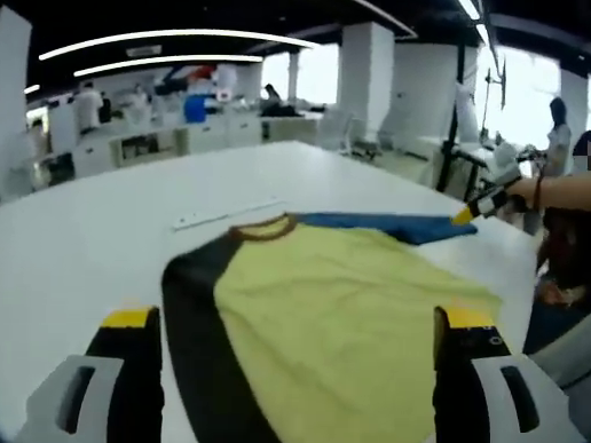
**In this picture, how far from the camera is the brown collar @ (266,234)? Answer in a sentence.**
From the look of it, the brown collar @ (266,234) is 452mm from the camera.

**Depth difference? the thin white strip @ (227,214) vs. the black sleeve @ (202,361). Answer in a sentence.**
The additional distance from the camera to the thin white strip @ (227,214), beyond the black sleeve @ (202,361), is 310mm.

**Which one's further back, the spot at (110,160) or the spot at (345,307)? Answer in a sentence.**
Between the spot at (345,307) and the spot at (110,160), the one that lies farther from the camera is the spot at (110,160).

